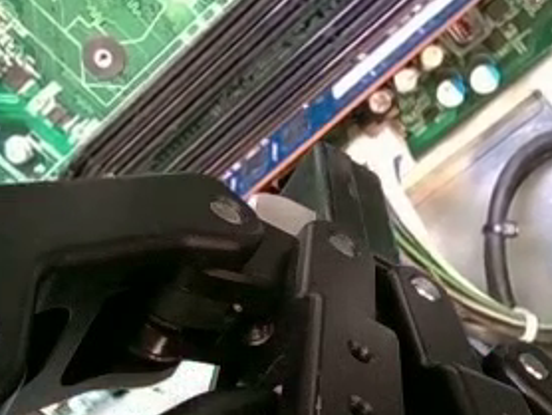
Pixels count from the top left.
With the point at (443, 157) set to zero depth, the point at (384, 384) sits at -5.9 inches.
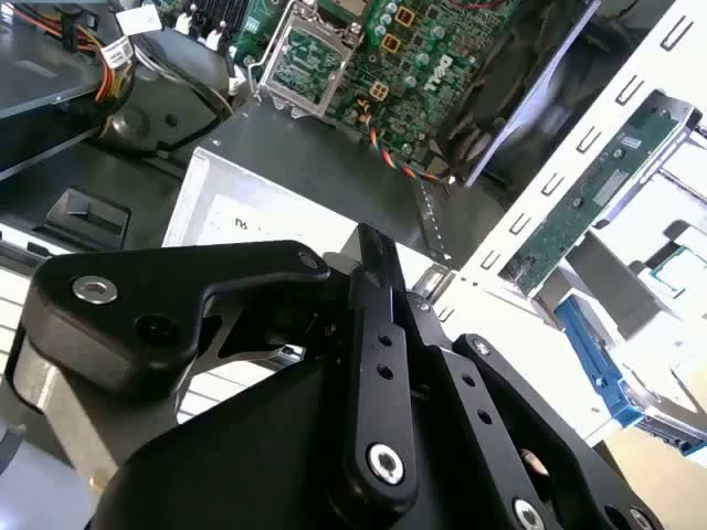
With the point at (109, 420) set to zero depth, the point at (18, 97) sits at 6.5 inches.
